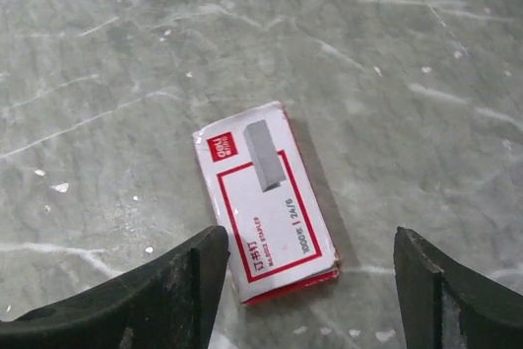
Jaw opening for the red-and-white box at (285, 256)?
36 mm
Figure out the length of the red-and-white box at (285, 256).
70 mm
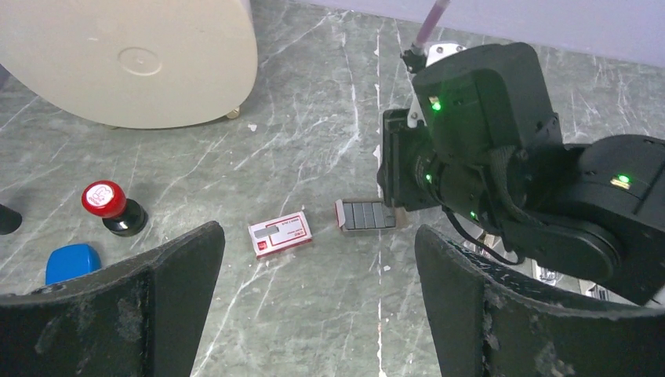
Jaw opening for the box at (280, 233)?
38 mm
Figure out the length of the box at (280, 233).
67 mm
